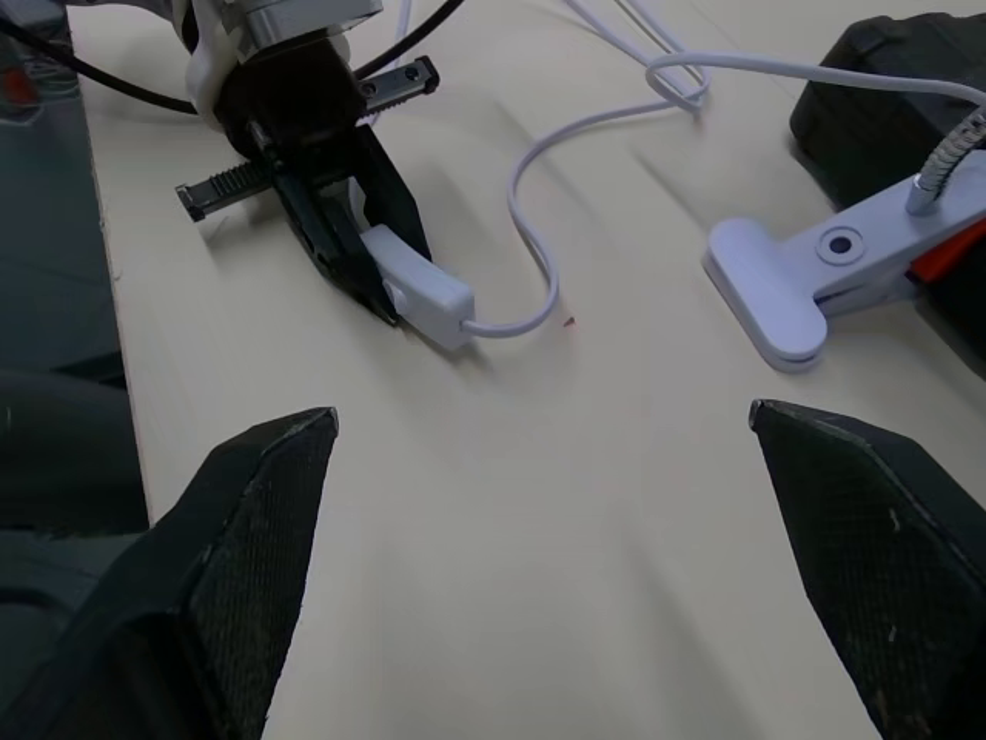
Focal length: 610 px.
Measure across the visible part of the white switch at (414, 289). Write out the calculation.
Actual span: about 2.4 cm
Edge pixels: (398, 313), (432, 263)
Span in pixels = sqrt((432 - 398)^2 + (313 - 263)^2) = 60 px
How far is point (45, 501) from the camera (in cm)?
34.7
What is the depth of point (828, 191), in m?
0.325
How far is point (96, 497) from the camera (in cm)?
36.9
